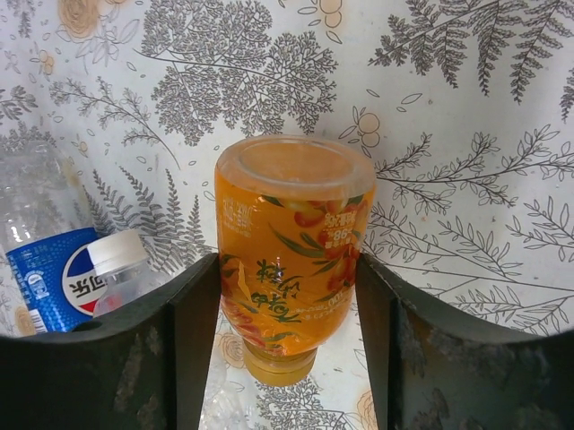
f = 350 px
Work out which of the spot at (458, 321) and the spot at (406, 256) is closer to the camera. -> The spot at (458, 321).
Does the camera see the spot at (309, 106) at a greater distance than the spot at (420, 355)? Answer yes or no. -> Yes.
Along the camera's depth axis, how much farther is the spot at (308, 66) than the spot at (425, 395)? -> 10.7 cm.
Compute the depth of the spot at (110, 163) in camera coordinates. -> 25.0 cm.
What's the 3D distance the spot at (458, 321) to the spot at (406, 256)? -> 10.2 cm.
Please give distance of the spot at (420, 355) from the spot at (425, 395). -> 0.8 cm.
